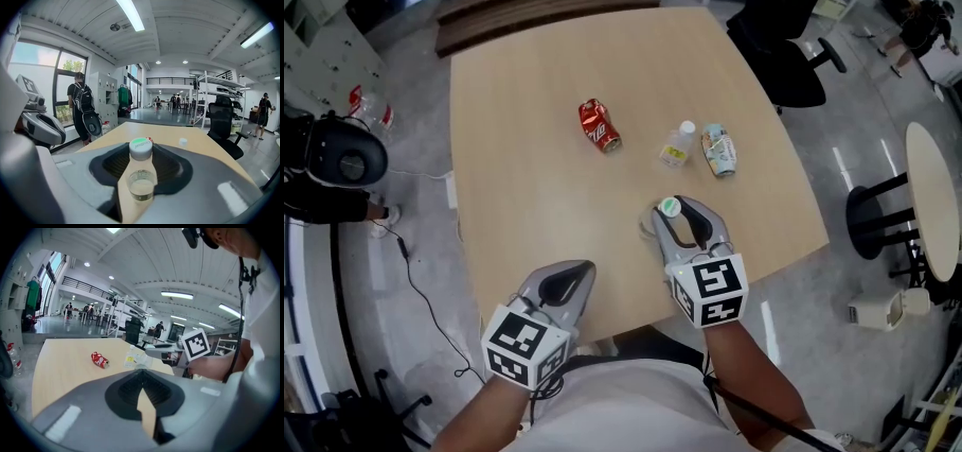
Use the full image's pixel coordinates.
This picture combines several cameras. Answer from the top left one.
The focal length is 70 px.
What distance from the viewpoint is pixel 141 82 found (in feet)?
17.06

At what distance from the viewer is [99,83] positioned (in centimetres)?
161.8

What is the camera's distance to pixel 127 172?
0.826 feet

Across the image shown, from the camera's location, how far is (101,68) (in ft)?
6.71

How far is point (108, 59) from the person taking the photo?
2.10 metres

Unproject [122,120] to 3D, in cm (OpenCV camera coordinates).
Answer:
(-74.1, 37.2, 288.8)

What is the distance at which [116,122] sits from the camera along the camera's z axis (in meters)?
2.54

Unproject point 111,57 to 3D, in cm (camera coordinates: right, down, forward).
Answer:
(-116.0, -220.1, 220.3)

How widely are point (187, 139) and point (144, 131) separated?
16.12 inches

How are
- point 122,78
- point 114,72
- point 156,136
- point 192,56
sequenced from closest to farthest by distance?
point 156,136
point 192,56
point 114,72
point 122,78

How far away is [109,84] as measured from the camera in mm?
1982

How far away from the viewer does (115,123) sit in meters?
2.51

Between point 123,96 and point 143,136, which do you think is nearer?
point 143,136

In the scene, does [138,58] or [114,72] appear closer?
[138,58]

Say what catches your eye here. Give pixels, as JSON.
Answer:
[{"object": "black backpack", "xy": [83, 109]}]

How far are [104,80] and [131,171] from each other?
7.109 ft

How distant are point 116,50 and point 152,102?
15.373 ft

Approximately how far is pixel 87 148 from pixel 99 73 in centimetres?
189.1
